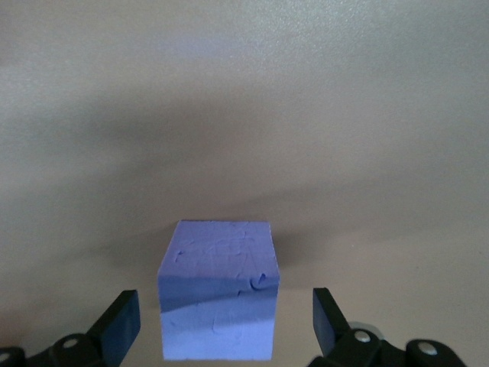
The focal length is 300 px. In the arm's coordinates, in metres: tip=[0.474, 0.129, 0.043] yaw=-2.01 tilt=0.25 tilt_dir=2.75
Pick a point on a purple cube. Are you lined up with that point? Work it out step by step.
Purple cube: pixel (218, 289)
Where the gripper would land: (226, 292)
Offset right in the image ≈ -0.003 m
Offset up in the image ≈ 0.016 m
Image right, in the arm's axes = (cos(yaw), sin(yaw)) = (cos(-2.01), sin(-2.01)) = (-0.425, -0.905)
Image up, in the arm's axes = (-sin(yaw), cos(yaw)) = (0.905, -0.425)
Move = offset right × image right + offset up × image up = -0.003 × (-0.425, -0.905) + 0.016 × (0.905, -0.425) = (0.016, -0.004) m
Target = tip + move = (0.474, 0.129) + (0.016, -0.004) = (0.490, 0.125) m
Distance to move = √(0.016² + (-0.004)²) = 0.016 m
Lined up (within 0.02 m)? 0.016 < 0.02, so yes
